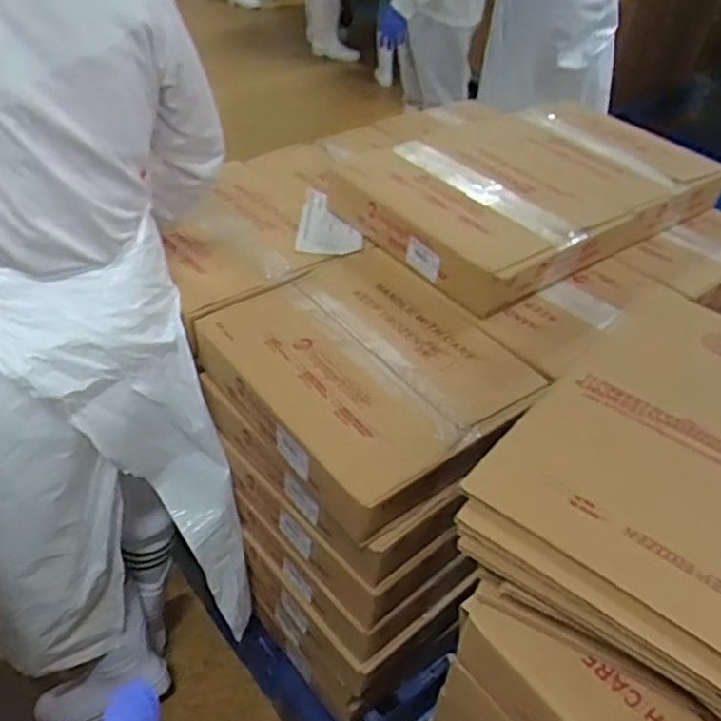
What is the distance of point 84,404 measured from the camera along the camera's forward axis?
0.929m

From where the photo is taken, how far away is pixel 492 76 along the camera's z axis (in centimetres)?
261.0

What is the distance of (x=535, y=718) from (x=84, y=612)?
2.582 feet

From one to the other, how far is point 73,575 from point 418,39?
201.5cm

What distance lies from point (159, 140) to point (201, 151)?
61 mm

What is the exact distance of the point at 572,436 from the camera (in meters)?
0.839

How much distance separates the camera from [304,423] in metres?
0.865

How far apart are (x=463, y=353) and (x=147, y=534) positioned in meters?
0.640

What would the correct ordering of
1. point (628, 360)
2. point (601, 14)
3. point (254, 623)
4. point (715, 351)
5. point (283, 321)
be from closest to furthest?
point (715, 351) → point (283, 321) → point (628, 360) → point (254, 623) → point (601, 14)

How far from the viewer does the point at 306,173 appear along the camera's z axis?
1.361 metres

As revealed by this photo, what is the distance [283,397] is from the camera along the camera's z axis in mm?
902

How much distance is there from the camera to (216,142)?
953 mm

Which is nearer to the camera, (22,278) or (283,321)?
(22,278)

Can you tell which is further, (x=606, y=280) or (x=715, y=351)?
(x=606, y=280)

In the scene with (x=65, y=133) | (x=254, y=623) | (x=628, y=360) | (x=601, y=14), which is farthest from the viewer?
(x=601, y=14)

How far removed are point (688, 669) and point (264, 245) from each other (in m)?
0.860

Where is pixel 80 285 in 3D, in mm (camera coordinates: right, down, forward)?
(-352, -94, 868)

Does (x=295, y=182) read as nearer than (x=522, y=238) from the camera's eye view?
No

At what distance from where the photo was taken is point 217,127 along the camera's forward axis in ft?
3.078

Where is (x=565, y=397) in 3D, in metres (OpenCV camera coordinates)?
(0.245, 0.044, 0.831)

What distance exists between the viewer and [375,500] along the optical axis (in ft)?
2.603

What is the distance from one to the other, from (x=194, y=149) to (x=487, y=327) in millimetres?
488

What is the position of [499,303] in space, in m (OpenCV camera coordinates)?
(0.203, -0.083, 1.016)
